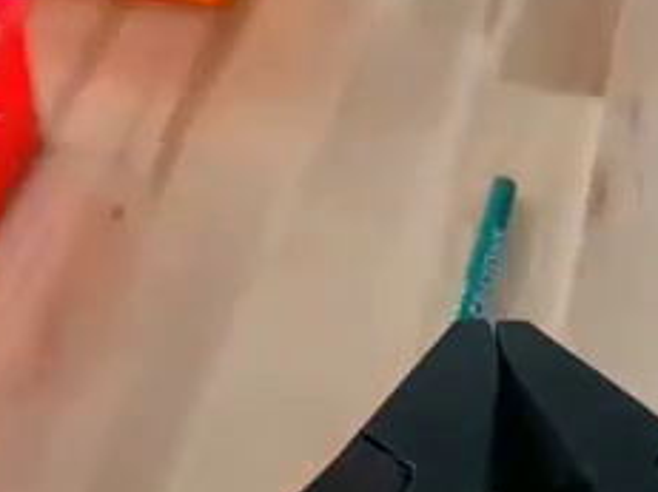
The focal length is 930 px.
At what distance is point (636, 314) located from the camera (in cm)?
26.5

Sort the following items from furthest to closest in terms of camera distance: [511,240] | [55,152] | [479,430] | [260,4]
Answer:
[260,4], [55,152], [511,240], [479,430]

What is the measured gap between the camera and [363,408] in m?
0.259

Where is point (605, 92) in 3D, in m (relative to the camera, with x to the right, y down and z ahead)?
(0.096, -0.053, 0.310)

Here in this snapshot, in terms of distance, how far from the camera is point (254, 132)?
0.315m

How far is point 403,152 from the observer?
30.5 centimetres

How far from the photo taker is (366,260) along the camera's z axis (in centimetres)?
28.5

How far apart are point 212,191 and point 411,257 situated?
0.227 ft

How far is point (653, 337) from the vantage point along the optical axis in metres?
0.261

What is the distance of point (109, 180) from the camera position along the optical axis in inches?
12.20

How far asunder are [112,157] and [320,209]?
0.241 feet

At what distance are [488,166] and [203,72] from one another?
0.108 m

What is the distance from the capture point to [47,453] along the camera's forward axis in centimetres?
26.2

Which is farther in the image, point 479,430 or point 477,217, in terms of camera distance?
point 477,217

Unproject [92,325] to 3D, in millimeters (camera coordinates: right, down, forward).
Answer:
(-69, 23, 282)

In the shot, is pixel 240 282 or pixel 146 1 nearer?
pixel 240 282

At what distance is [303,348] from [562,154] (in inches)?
4.19

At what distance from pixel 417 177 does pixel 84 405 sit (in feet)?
0.398

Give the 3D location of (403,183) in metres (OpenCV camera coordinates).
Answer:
(0.025, -0.021, 0.298)

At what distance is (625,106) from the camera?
306 millimetres

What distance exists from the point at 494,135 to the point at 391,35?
0.058m

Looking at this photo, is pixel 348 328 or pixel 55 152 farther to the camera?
pixel 55 152

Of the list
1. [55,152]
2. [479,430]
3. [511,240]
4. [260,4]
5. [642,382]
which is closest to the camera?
[479,430]
